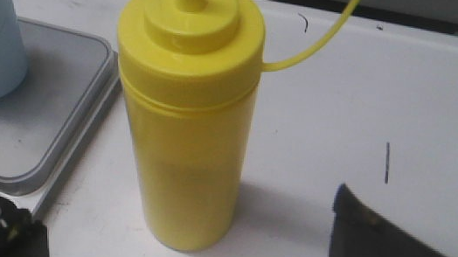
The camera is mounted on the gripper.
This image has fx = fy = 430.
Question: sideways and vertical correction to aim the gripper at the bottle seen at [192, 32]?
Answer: 0.2cm right / 4.5cm up

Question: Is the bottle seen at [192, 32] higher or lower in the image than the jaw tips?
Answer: higher

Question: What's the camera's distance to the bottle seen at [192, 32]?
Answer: 15.8cm

